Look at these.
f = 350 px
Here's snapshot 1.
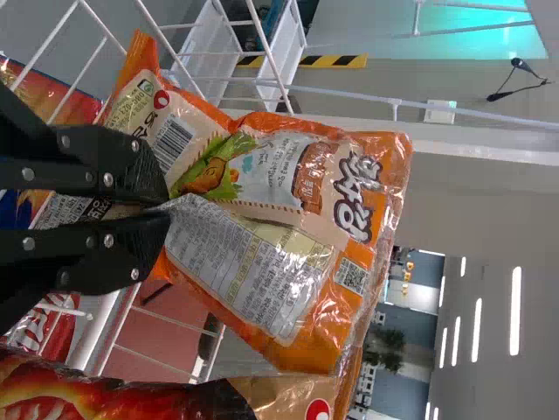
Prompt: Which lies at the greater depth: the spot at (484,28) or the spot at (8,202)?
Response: spot at (484,28)

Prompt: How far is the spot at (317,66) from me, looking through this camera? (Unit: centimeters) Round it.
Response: 181

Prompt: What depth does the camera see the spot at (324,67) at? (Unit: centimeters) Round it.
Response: 179

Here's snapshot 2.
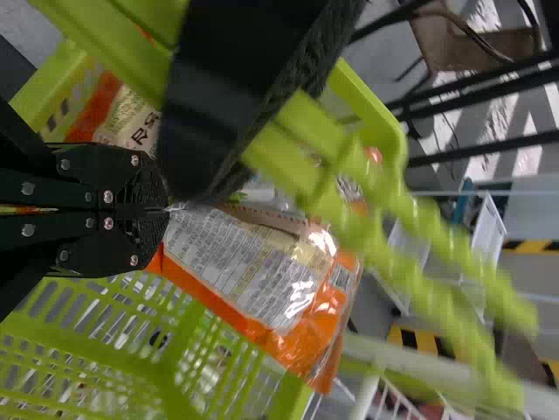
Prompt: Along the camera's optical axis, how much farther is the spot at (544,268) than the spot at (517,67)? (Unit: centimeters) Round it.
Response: 57

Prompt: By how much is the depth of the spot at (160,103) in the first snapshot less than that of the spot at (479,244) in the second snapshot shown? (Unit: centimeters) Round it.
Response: 139

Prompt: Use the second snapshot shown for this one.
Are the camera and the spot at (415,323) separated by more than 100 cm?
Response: Yes

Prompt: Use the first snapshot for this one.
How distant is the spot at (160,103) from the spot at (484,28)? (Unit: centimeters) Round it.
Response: 170

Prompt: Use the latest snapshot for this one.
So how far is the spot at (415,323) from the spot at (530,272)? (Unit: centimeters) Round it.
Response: 61

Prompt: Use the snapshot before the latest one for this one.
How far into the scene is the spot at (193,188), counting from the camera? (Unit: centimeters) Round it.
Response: 18

